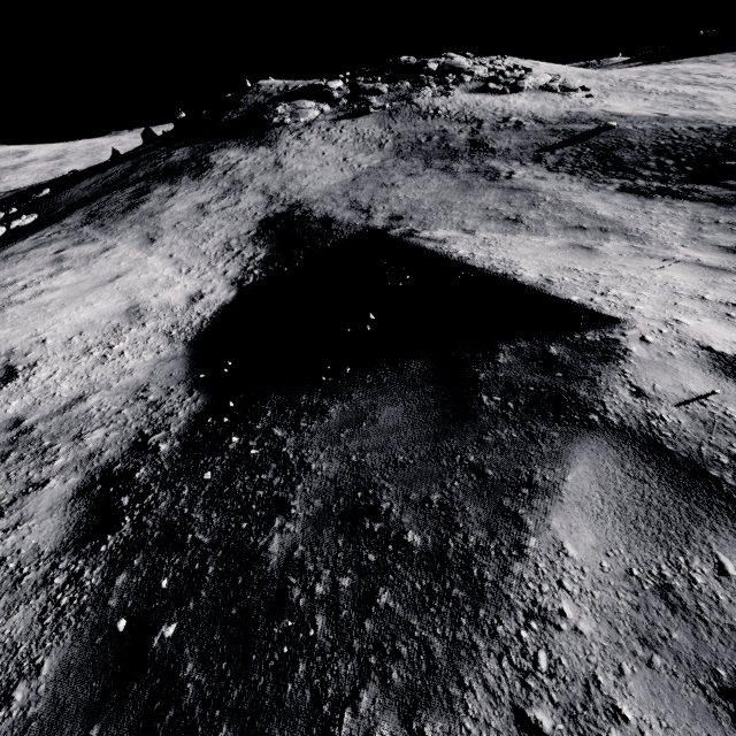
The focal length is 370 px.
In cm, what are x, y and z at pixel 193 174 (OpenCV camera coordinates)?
(-699, -778, 1477)

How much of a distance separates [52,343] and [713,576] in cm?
816

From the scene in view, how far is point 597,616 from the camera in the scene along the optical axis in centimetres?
152

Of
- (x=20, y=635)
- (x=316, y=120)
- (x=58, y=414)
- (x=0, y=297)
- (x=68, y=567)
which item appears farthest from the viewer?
(x=316, y=120)

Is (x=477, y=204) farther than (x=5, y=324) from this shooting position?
Yes

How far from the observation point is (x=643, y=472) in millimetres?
2008

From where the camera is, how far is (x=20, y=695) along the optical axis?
1.93 m

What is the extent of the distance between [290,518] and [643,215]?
8215mm

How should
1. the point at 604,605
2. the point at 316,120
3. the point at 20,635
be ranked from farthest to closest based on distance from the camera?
1. the point at 316,120
2. the point at 20,635
3. the point at 604,605

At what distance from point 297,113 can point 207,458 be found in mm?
21928

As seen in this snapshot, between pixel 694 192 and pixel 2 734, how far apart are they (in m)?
12.1

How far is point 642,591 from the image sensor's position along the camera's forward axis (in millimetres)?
1564

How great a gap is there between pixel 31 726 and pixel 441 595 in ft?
6.90

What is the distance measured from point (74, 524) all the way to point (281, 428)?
1767 mm

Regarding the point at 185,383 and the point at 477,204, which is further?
the point at 477,204

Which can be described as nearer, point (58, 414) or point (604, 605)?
point (604, 605)

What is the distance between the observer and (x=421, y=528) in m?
2.07

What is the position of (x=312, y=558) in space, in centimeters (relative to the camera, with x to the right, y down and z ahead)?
(-32, 110, 212)

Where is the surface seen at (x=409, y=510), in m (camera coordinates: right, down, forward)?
(0.25, 0.85, 2.20)

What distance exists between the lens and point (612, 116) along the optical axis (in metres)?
14.6

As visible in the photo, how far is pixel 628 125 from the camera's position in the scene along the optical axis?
1287 centimetres

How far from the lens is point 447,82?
20.8 metres

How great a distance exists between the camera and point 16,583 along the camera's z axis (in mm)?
2531
